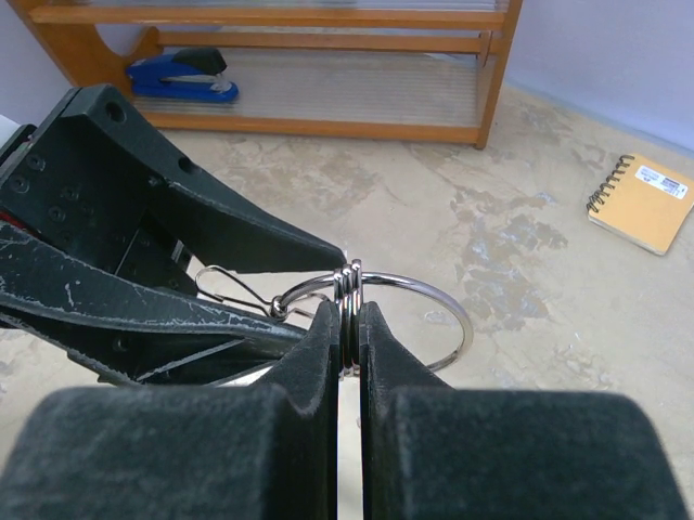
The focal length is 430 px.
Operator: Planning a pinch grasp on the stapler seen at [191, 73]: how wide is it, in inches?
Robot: 2.5 inches.
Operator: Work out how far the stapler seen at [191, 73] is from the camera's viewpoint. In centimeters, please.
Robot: 55.0 centimeters.
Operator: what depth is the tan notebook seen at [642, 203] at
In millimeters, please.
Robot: 439 millimeters.
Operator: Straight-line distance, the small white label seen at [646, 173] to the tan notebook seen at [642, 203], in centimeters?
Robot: 4.1 centimeters.
